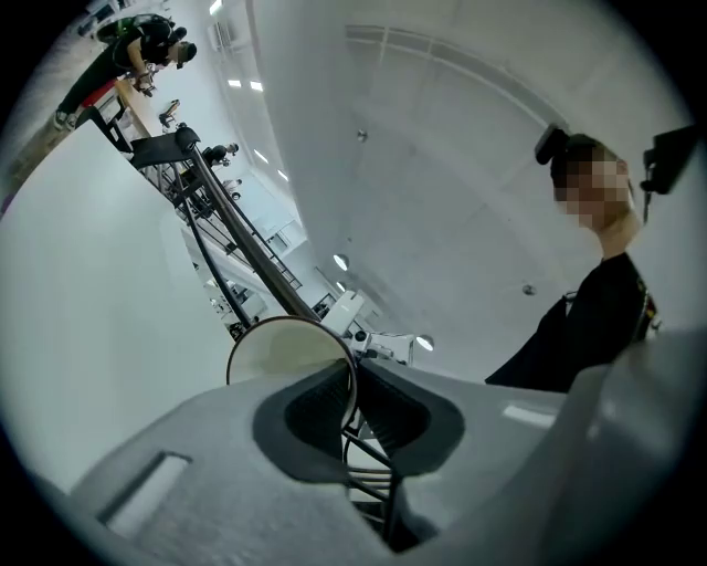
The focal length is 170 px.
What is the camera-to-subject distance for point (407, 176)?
2.217m

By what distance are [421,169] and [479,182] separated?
0.802 metres

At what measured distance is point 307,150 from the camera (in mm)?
2667

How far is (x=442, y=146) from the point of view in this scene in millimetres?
1533

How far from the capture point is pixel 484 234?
1938mm

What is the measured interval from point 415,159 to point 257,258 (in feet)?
7.765

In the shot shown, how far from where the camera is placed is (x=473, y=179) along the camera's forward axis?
1.559 meters

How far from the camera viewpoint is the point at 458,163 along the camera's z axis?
1.543 m

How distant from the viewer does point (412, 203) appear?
2.521 m

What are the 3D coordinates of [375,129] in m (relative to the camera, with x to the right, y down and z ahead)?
(0.321, -2.147, 1.919)

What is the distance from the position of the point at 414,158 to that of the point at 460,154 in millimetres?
636

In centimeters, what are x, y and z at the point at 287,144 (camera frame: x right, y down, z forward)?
(-114.3, -238.0, 236.4)

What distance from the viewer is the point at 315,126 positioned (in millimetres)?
2238

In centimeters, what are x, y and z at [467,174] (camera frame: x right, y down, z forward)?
(137.1, -125.2, 156.3)

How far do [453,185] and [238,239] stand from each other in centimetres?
239.8

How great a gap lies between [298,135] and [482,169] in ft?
9.380

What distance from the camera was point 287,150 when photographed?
2.497 meters
